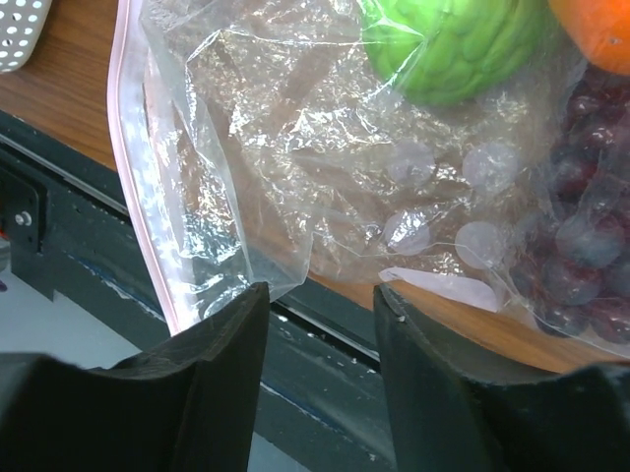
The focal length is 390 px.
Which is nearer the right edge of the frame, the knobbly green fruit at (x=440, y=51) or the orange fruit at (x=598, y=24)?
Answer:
the orange fruit
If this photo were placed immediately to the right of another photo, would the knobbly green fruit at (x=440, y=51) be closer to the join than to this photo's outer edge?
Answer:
no
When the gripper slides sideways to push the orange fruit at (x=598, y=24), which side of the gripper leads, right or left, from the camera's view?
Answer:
right
